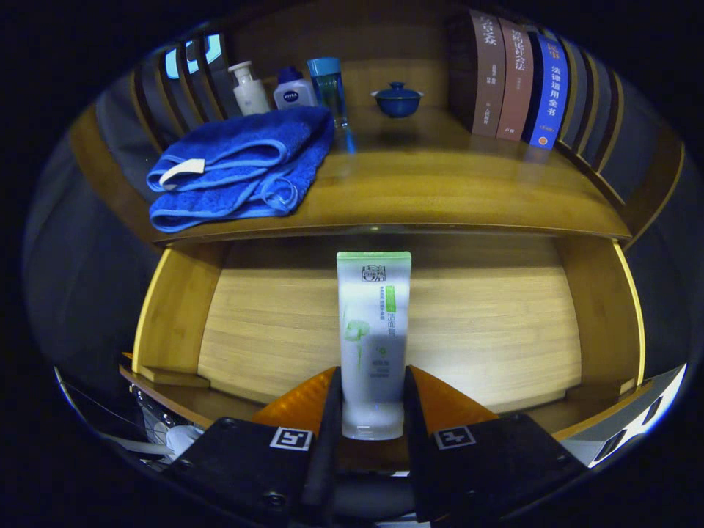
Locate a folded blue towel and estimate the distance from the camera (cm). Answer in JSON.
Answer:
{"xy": [237, 172], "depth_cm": 17.1}

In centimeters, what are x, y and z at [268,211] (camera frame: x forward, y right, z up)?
(19.0, -7.1, 5.1)

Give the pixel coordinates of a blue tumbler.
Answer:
(328, 83)

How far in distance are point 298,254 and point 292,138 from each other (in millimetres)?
177

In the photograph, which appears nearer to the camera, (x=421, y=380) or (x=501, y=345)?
(x=421, y=380)

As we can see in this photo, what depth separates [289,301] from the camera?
10.89 inches

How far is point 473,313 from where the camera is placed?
23.6 centimetres

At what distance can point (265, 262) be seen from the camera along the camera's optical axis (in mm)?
315

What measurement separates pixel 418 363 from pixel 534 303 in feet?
0.55

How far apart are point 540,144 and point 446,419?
0.37 meters

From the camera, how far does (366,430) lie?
10.1 centimetres

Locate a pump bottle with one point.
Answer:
(248, 89)

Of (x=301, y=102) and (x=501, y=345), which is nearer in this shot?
(x=501, y=345)

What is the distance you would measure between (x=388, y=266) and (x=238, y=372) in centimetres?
24.5

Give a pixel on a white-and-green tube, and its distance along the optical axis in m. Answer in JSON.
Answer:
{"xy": [372, 331], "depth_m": 0.114}

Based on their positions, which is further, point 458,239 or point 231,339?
point 458,239

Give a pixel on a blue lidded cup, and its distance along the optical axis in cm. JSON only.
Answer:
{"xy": [397, 100], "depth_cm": 24.4}

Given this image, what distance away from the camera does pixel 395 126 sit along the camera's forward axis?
0.27 meters

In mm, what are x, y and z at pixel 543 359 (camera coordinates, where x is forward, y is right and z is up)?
(187, 216, -124)

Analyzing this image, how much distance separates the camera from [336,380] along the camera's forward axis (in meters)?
0.12

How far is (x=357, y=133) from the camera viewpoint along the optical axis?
268mm

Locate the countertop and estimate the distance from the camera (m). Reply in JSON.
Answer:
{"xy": [427, 190], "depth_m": 0.184}

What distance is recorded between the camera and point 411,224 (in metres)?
0.17
